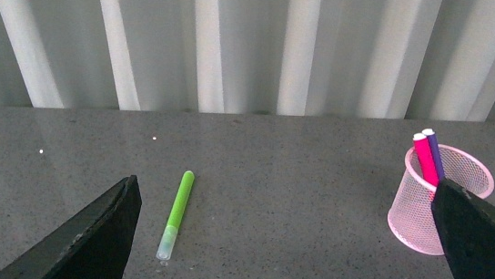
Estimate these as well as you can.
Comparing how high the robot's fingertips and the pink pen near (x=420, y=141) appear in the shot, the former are lower.
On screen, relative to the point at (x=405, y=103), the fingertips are lower.
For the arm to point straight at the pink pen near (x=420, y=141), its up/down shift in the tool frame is 0.149 m down.
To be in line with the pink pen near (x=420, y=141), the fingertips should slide 0.174 m to the right.
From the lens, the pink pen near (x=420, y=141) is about 0.387 m away.
